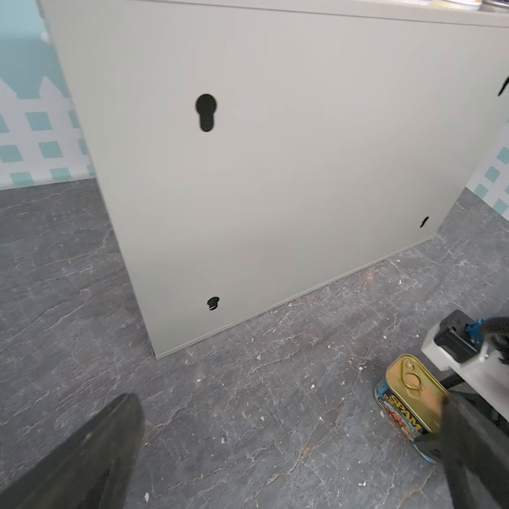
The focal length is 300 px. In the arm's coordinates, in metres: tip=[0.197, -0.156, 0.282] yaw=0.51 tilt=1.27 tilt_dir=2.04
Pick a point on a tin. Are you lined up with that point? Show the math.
Tin: pixel (412, 393)
Where the gripper would land, going straight down: below the picture
Gap right in the picture: about 0.180 m
Gap up in the picture: about 0.099 m
Picture right, in the arm's axes = (cos(yaw), sin(yaw)) = (cos(0.51), sin(0.51)) = (0.873, 0.488)
Picture up, in the arm's axes = (-sin(yaw), cos(yaw)) = (-0.488, 0.873)
Move = gap right * picture right + gap up * picture up = 0.180 * (0.873, 0.488) + 0.099 * (-0.488, 0.873) = (0.109, 0.174) m
Goal = tip + move = (0.197, -0.156) + (0.109, 0.174) = (0.306, 0.018) m
Distance to move = sqrt(0.109^2 + 0.174^2) = 0.205 m
Lined up (within 0.02 m)? 0.205 >= 0.02, so no
